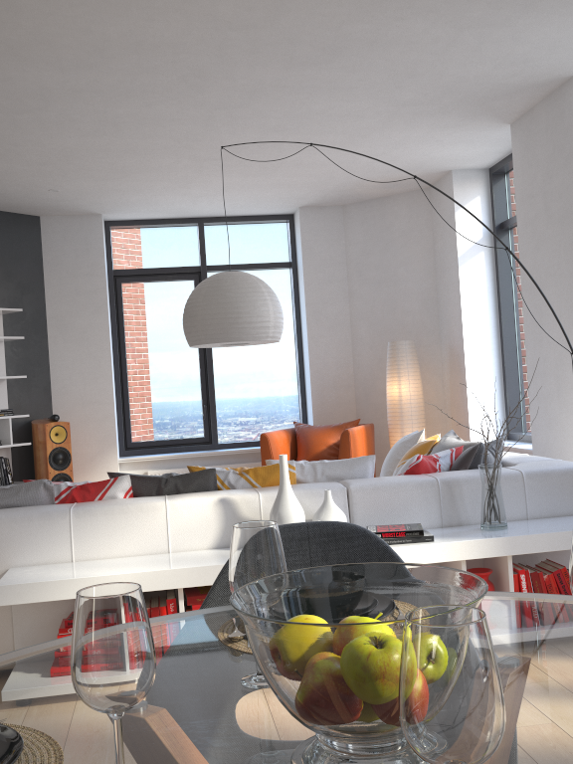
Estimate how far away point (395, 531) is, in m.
3.772
